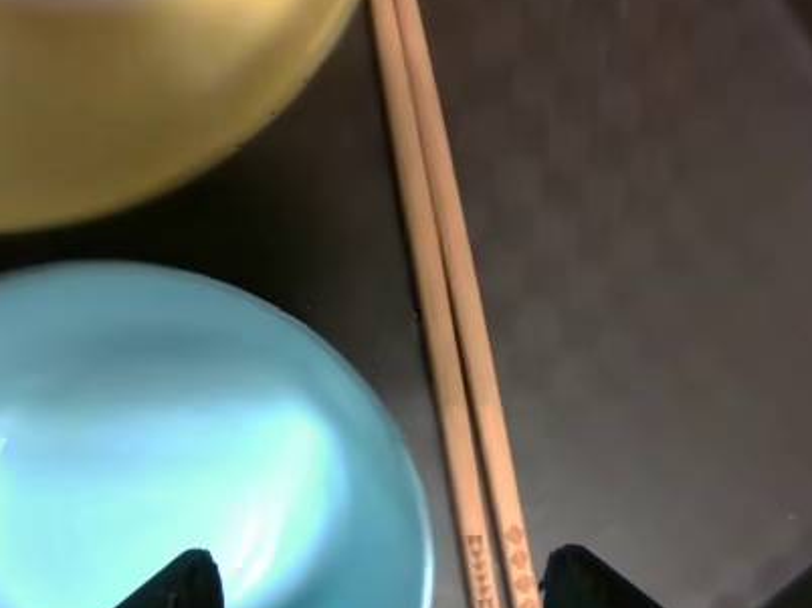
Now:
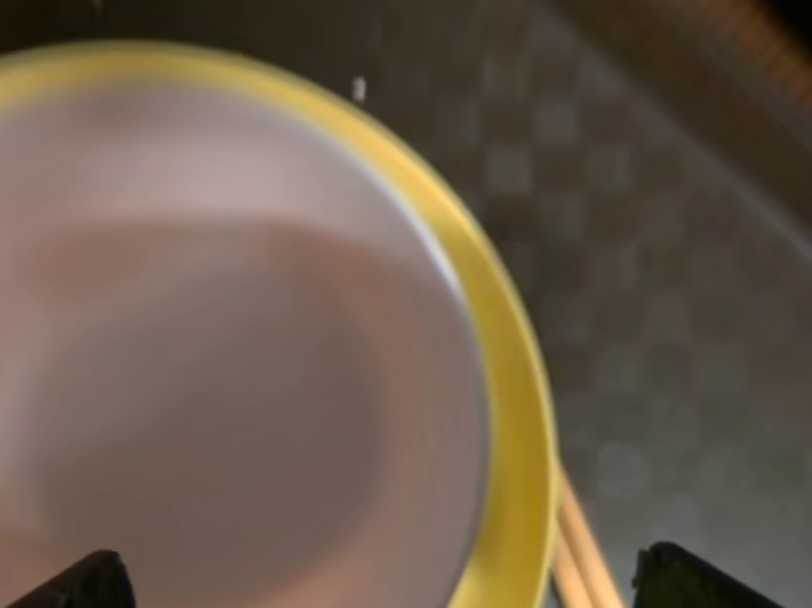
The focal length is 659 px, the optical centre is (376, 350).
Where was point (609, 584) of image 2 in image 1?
[422, 43]
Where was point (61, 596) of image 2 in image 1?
on the gripper
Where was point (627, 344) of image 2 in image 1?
out of view
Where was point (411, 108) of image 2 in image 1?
out of view
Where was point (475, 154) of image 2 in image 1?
out of view
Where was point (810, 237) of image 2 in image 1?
out of view
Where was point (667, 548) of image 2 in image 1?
on the gripper
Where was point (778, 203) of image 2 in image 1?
out of view
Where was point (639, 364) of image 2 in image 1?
out of view
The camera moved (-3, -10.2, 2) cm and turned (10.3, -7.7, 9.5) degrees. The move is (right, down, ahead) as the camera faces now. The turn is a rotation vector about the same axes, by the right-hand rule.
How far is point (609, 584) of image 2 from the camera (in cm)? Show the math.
Match in image 1: (422, 43)
Lens distortion: small
Without the rotation = (422, 43) rotated by (-10.3, 7.7, -9.5) degrees = (467, 164)
Disparity in y = 164 - 584 = -420 px
Pixels from centre = 164 - 350 = -186 px
Depth = (focal length * move down - pixels from centre * move ahead) / disparity = (659 * (-10.2) - (-186) * 2) / (-420) = (-6721.8 - (-372)) / (-420) = -6349.8 / (-420) = 15.1 cm
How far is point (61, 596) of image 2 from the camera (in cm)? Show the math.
Match in image 1: it moves with the camera, so can't triangulate
Depth by eye ~ 7.6 cm
